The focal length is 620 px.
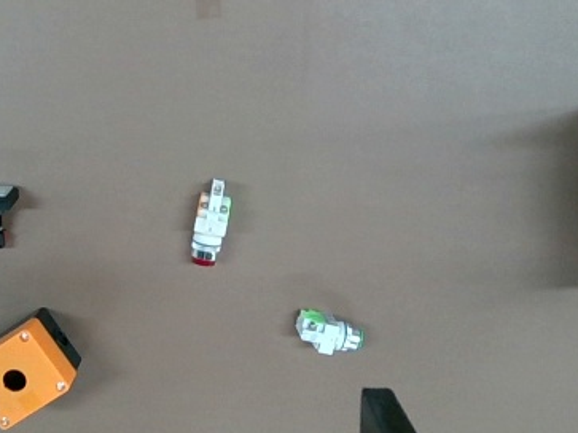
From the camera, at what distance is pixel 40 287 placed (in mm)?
607

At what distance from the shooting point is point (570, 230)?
67.0cm

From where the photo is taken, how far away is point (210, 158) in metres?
0.60

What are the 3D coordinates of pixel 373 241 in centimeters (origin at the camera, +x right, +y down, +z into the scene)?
(8.4, 2.4, 64.4)

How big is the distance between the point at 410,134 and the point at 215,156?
7.65 inches

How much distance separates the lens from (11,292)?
603 mm

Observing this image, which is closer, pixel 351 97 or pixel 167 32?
pixel 167 32

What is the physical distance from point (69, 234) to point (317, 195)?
25.2 cm

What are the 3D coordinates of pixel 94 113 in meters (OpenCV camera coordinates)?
(-0.189, -0.100, 0.578)

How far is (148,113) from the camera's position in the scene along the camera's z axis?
1.921 feet

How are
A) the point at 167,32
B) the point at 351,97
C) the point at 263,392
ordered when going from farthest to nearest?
the point at 263,392, the point at 351,97, the point at 167,32

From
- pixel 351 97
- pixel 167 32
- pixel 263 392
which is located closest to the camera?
pixel 167 32

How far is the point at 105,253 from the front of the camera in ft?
2.00

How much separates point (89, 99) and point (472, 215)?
1.314 ft

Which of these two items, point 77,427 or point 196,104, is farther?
point 77,427

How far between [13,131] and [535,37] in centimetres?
52.0

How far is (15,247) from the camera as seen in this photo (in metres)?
0.59

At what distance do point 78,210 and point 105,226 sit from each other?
0.102 ft

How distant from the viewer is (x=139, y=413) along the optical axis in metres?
0.65

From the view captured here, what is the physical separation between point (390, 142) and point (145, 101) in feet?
0.81

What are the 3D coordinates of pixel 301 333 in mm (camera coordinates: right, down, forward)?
(11, 114, 621)

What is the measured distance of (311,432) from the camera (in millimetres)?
678
